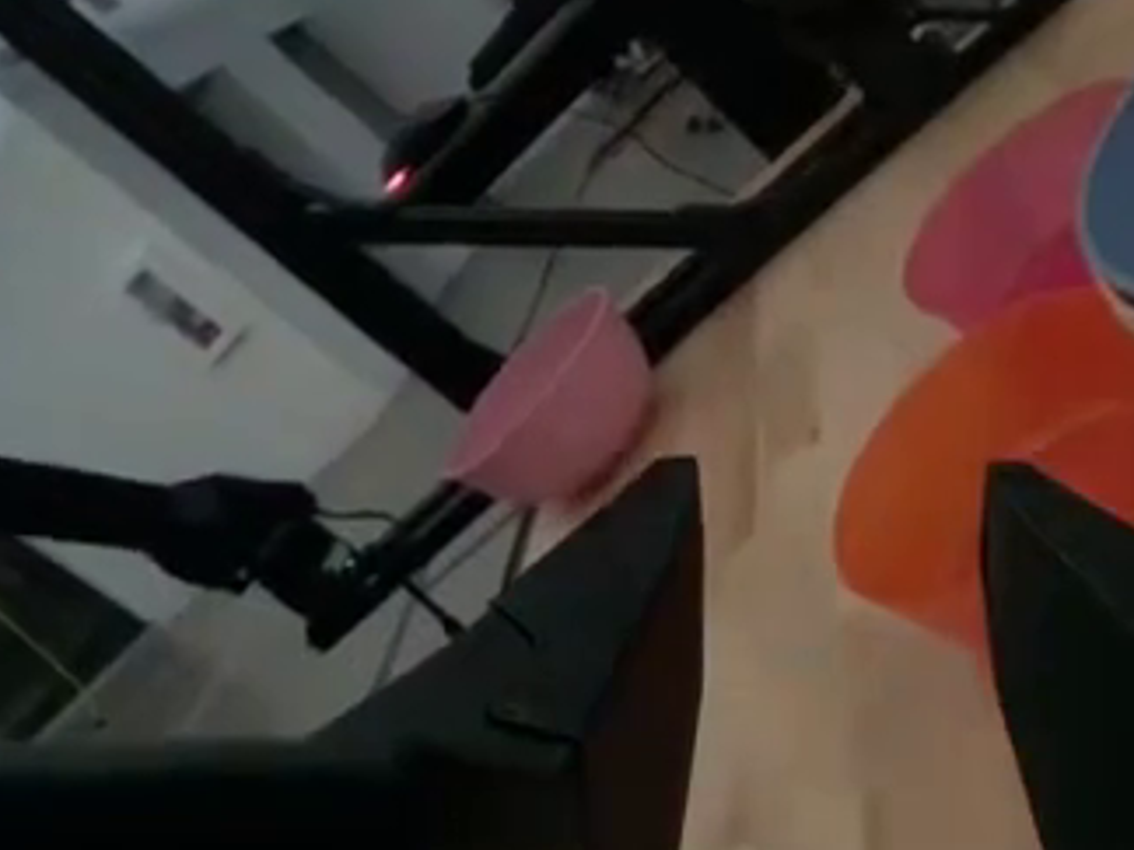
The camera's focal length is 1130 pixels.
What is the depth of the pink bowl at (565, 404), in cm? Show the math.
Actual size ≈ 13.0 cm
Edges: (491, 491), (632, 330)
Size in the image = sqrt((632 - 491)^2 + (491 - 330)^2) = 214 px
Distance = focal length * actual size / size in the image = 1130 * 13.0 / 214 = 68.6 cm
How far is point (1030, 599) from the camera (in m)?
0.088
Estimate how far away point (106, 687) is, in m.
4.658
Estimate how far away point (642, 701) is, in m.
0.071
